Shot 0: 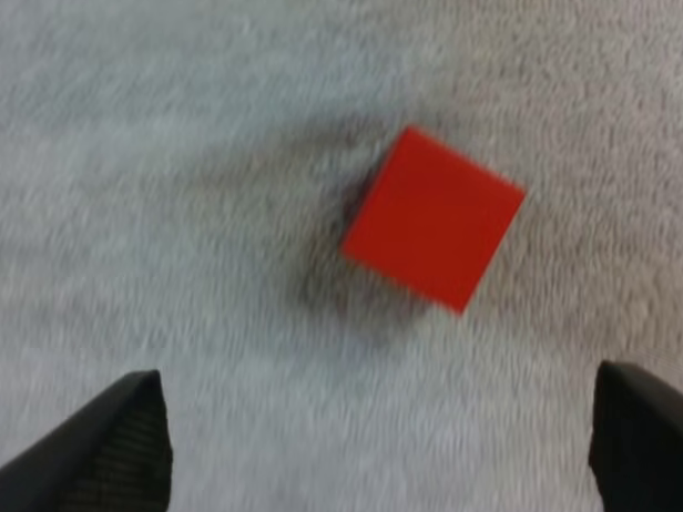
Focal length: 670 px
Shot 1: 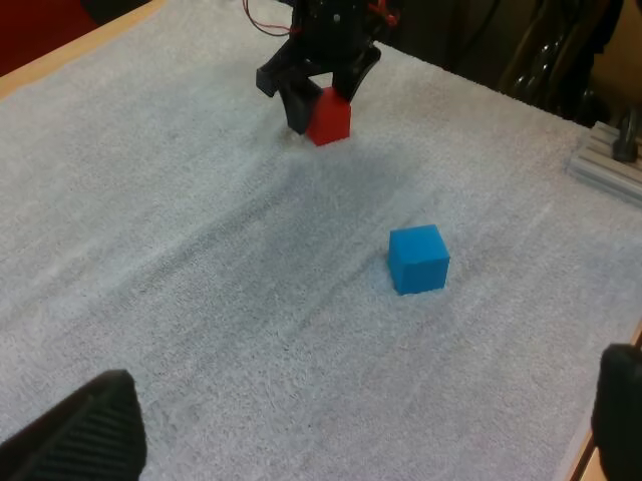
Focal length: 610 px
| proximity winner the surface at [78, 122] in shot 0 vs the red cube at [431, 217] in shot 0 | the red cube at [431, 217] in shot 0 |
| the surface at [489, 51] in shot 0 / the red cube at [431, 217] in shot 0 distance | 0.072 metres |
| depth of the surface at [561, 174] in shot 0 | 0.230 metres |
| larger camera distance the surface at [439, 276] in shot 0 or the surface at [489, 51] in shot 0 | the surface at [489, 51] in shot 0 |
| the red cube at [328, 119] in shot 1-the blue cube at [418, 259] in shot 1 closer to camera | the blue cube |
